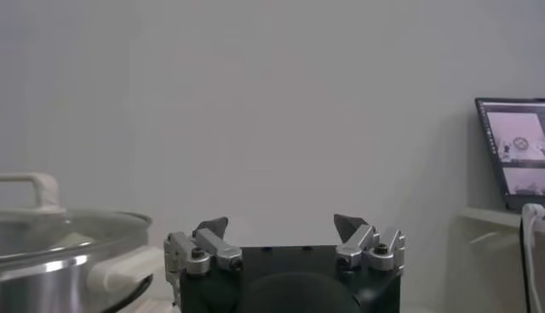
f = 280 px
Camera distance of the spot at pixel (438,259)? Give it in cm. 59.3 cm
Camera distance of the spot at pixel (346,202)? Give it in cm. 61.0 cm
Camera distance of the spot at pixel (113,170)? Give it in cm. 65.7 cm
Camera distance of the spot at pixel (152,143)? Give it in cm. 65.5 cm
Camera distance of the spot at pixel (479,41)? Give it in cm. 61.1 cm
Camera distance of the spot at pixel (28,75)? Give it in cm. 65.4 cm
